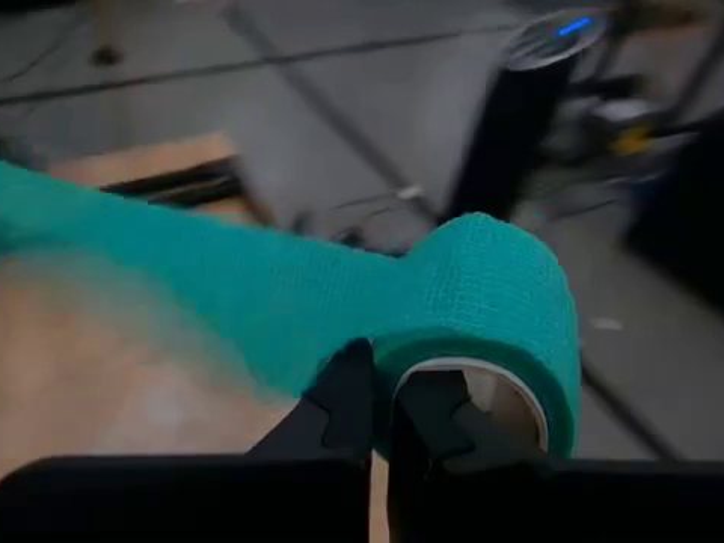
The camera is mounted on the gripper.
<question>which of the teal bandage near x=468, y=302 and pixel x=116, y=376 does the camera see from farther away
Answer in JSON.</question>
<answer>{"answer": "pixel x=116, y=376"}</answer>
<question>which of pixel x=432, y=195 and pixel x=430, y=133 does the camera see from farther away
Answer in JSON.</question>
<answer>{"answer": "pixel x=430, y=133"}</answer>
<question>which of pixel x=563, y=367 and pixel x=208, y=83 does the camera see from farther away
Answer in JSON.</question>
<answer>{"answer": "pixel x=208, y=83"}</answer>
